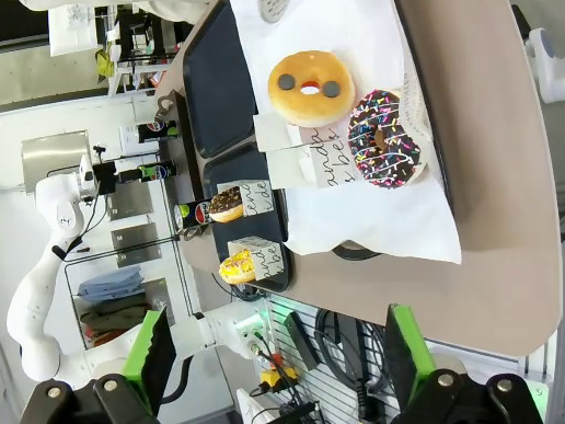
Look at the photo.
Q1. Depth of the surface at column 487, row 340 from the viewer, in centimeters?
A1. 33

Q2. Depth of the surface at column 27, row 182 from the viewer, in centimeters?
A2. 316

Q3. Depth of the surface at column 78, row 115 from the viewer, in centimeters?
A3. 340

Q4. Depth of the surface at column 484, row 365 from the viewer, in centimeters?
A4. 38

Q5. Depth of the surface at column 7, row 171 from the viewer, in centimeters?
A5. 309

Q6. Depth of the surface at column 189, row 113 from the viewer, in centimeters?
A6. 92

